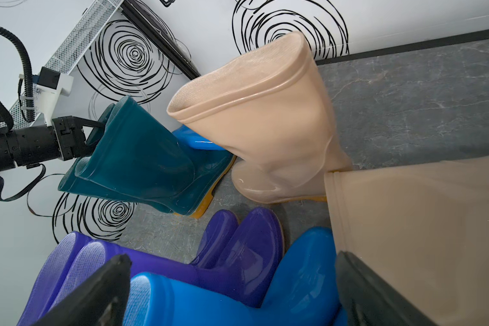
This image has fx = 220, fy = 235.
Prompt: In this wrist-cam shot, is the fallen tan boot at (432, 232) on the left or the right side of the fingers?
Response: right

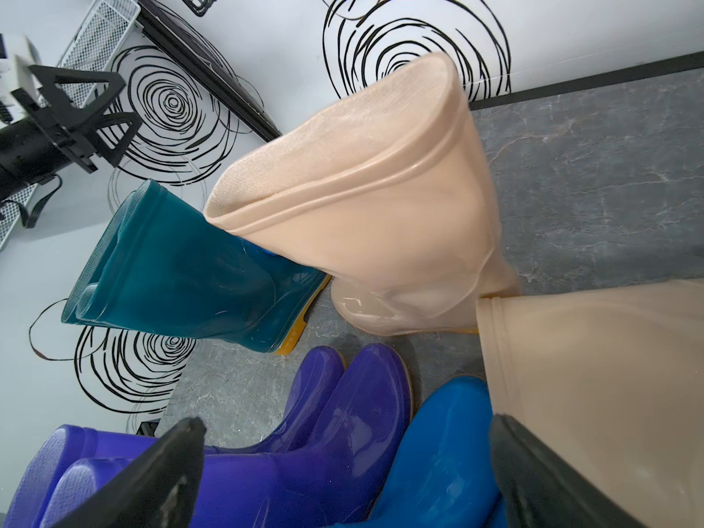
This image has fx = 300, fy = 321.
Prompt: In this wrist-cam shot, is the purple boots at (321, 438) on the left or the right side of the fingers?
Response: left

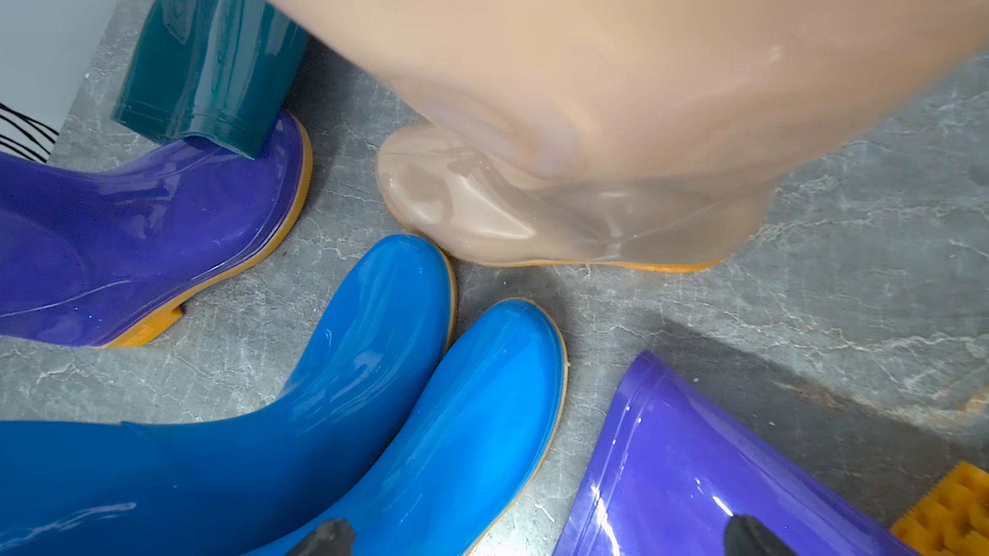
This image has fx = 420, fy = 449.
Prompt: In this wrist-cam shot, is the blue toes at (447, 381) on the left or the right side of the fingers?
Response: left

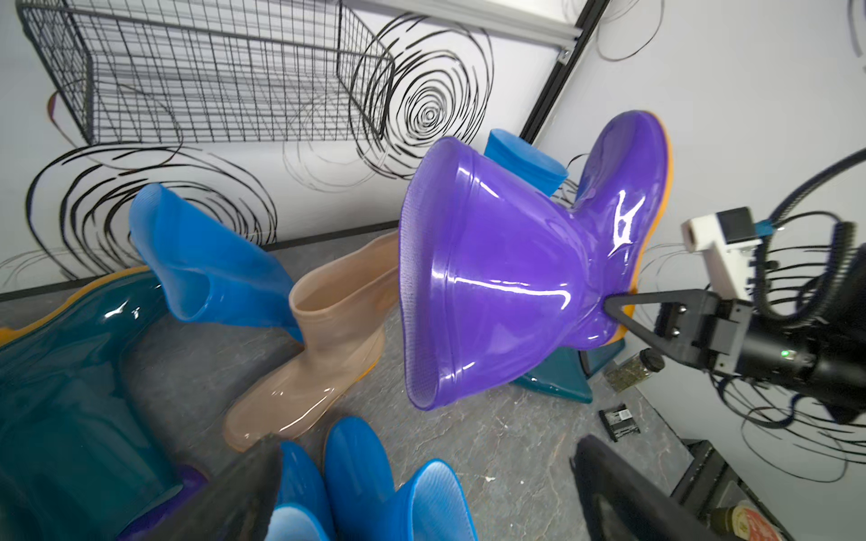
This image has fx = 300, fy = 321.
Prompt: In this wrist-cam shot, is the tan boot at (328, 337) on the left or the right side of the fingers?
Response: left

